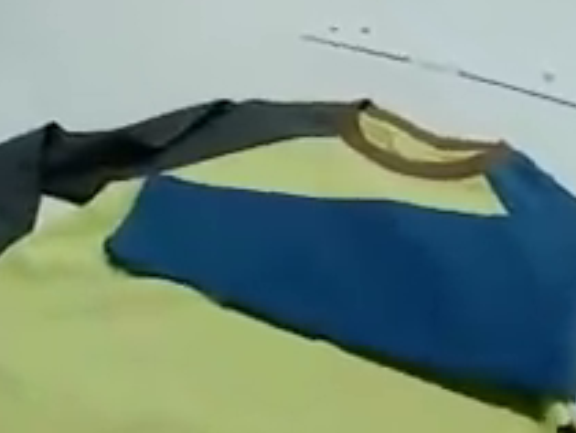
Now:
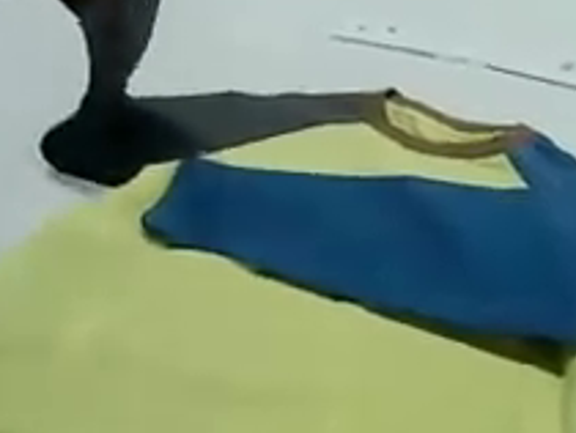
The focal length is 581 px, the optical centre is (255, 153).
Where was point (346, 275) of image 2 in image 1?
[318, 309]
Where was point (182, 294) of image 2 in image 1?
[147, 328]
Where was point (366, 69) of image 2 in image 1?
[338, 75]
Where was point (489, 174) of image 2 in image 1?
[467, 197]
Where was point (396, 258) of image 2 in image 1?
[369, 292]
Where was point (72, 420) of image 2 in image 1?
out of view
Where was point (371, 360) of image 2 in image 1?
[344, 404]
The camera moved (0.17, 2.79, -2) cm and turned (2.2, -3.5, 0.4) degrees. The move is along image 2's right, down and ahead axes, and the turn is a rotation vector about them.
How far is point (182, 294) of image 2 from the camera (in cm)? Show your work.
In image 1: (147, 328)
Lens distortion: too large to triangulate
Depth ≈ 32.8 cm
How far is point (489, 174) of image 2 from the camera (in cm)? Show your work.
In image 1: (467, 197)
Lens distortion: too large to triangulate
Depth ≈ 38.1 cm
